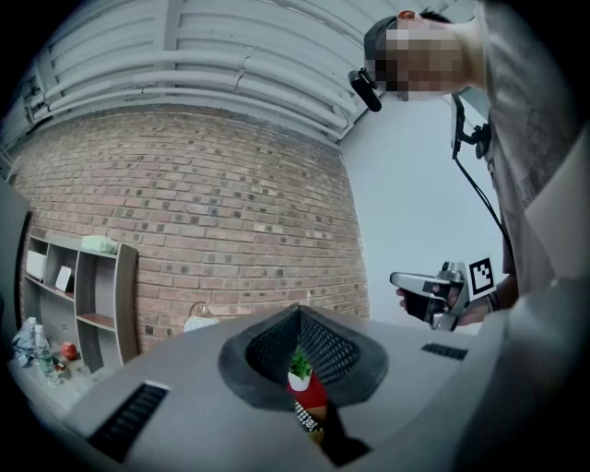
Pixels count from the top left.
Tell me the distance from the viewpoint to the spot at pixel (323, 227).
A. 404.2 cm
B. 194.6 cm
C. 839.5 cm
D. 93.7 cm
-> D
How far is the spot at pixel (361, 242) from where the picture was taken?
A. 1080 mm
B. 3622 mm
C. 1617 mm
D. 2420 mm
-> A
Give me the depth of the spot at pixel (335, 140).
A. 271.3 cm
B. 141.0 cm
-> B
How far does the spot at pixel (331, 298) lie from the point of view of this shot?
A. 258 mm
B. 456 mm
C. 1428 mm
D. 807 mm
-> D
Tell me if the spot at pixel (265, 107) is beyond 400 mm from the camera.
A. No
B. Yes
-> B
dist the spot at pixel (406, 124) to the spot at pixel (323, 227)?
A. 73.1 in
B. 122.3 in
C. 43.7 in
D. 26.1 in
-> C
